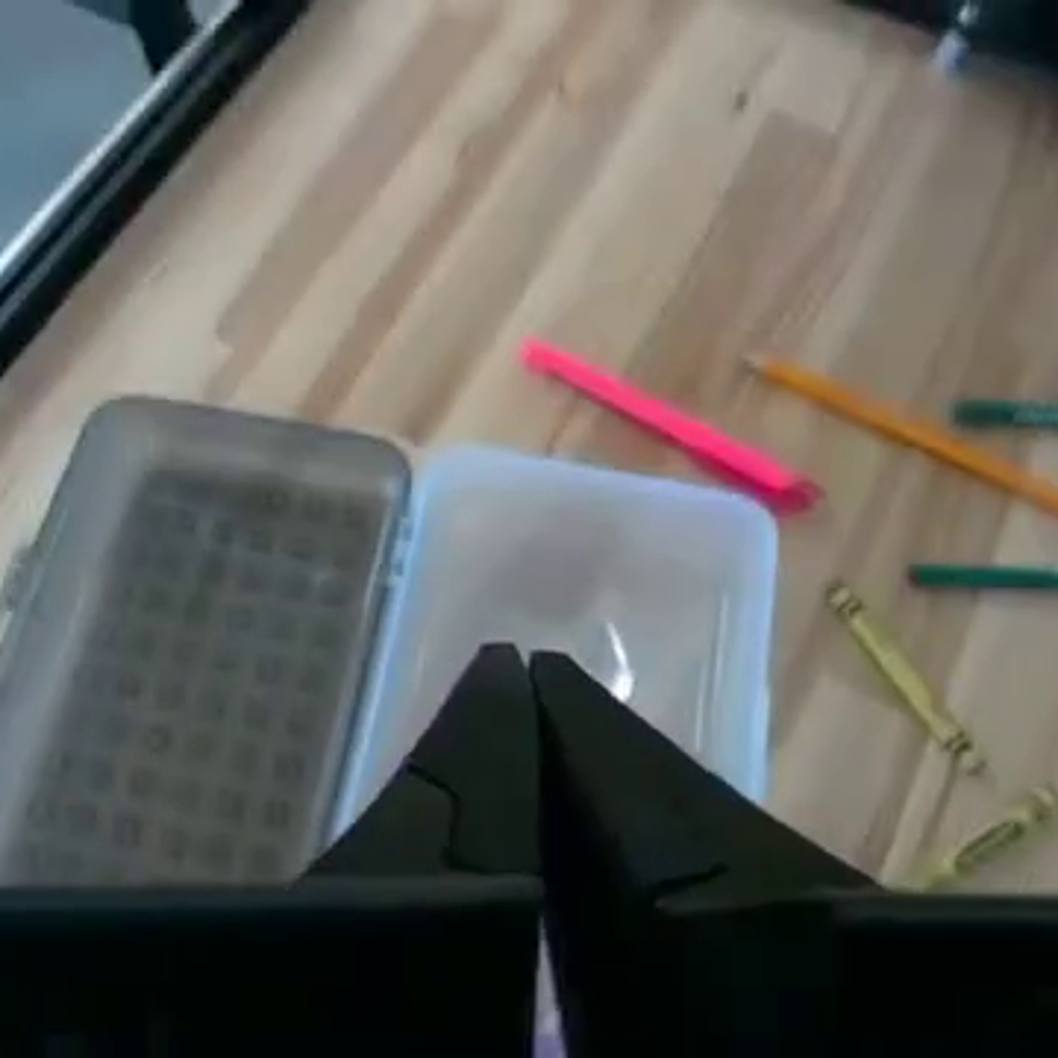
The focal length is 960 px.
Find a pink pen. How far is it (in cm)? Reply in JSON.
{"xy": [739, 465], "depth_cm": 38.3}
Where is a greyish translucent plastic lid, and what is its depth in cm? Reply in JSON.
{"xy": [151, 730], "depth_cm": 35.3}
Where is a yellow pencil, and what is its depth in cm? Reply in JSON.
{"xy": [824, 392], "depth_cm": 39.9}
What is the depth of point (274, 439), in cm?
39.7
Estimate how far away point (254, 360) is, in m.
0.416
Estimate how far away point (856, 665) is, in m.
0.356
